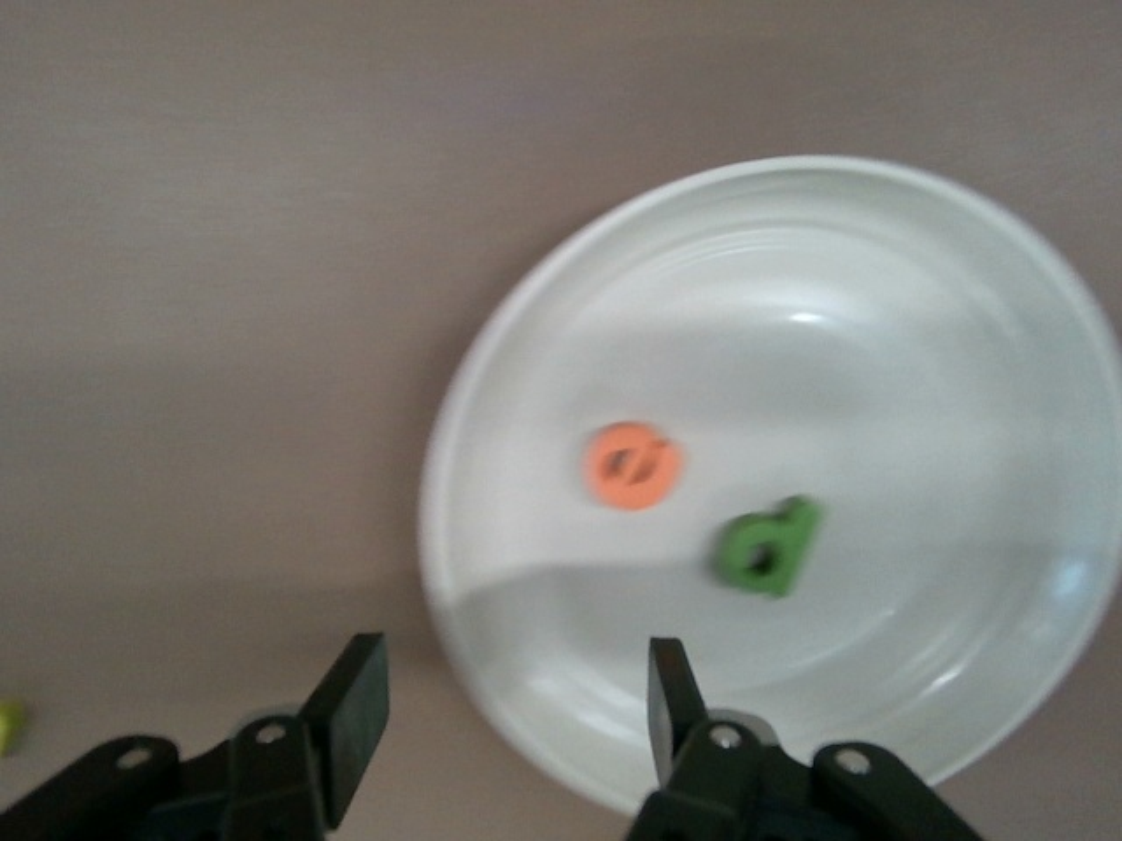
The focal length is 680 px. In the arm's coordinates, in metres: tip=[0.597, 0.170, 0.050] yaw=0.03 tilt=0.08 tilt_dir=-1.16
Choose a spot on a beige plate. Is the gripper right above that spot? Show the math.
Beige plate: at (877, 316)
Where the gripper would land: (524, 594)
Gap right in the picture ≈ 0.105 m
Gap up in the picture ≈ 0.082 m
Picture right, in the arm's axes = (cos(yaw), sin(yaw)) = (cos(0.03), sin(0.03)) = (1.000, 0.030)
Picture up, in the arm's axes = (-sin(yaw), cos(yaw)) = (-0.030, 1.000)
Move = gap right × picture right + gap up × picture up = 0.105 × (1.000, 0.030) + 0.082 × (-0.030, 1.000) = (0.103, 0.085) m
New position = tip + move = (0.597, 0.170) + (0.103, 0.085) = (0.700, 0.255) m
Length of the move = √(0.103² + 0.085²) = 0.134 m
Lined up (within 0.02 m)? 0.134 ≥ 0.02, so no
